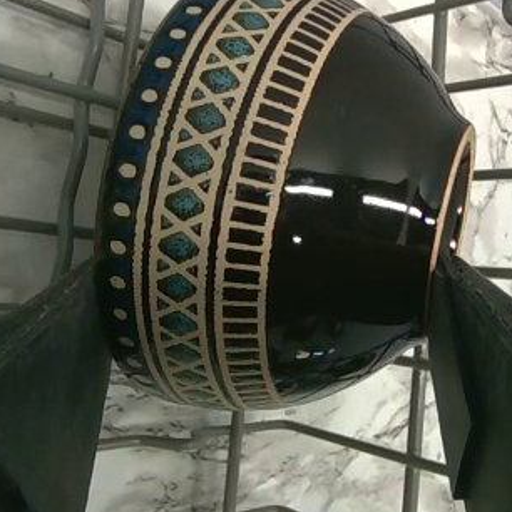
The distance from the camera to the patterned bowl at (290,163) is 11.6 centimeters.
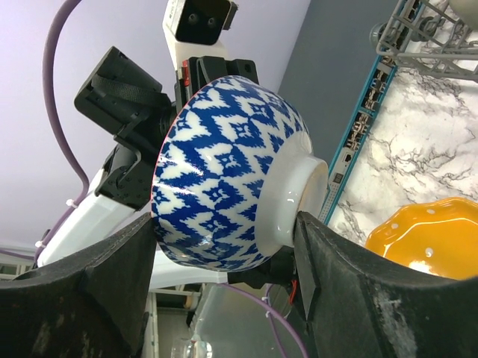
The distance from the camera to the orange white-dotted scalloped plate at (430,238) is 28.8 centimeters.
